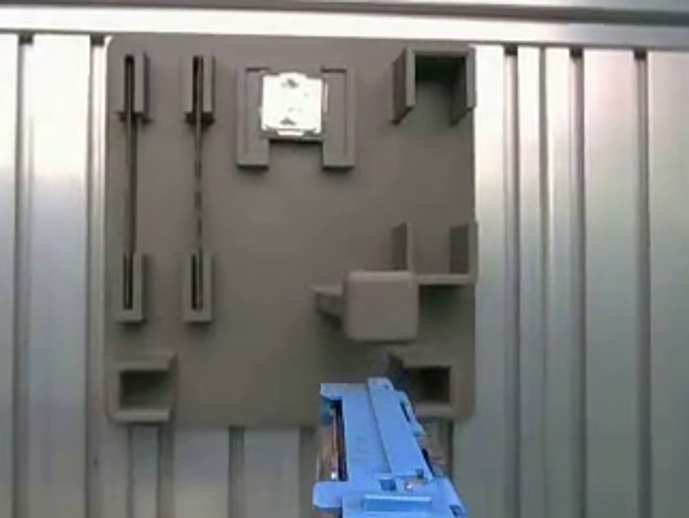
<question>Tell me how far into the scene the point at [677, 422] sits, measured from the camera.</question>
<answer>In camera coordinates, the point at [677, 422] has a depth of 503 mm.</answer>
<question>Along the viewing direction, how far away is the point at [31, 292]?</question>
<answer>The distance between the camera and the point at [31, 292] comes out to 466 mm.</answer>
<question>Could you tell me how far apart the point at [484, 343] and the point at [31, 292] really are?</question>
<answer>The point at [484, 343] and the point at [31, 292] are 258 mm apart.</answer>
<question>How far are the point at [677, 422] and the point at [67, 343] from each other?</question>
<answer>Straight-line distance, the point at [677, 422] to the point at [67, 343]: 356 mm.</answer>
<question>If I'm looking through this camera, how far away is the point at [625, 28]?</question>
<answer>The point at [625, 28] lies at roughly 507 mm from the camera.</answer>
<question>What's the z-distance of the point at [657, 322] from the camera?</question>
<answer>The distance between the lens and the point at [657, 322] is 504 mm.</answer>
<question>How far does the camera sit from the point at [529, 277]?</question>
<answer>The photo places the point at [529, 277] at a depth of 497 mm.</answer>
